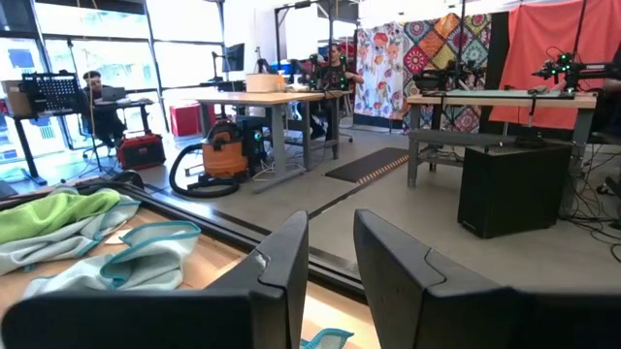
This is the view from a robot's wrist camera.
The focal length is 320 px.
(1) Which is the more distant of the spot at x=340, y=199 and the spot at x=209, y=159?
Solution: spot at x=209, y=159
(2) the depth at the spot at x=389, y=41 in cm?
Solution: 519
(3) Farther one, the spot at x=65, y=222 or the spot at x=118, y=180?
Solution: spot at x=118, y=180
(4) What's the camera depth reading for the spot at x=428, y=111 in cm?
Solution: 314
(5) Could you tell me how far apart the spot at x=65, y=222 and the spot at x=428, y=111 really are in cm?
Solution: 315
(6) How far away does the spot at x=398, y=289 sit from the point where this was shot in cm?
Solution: 7
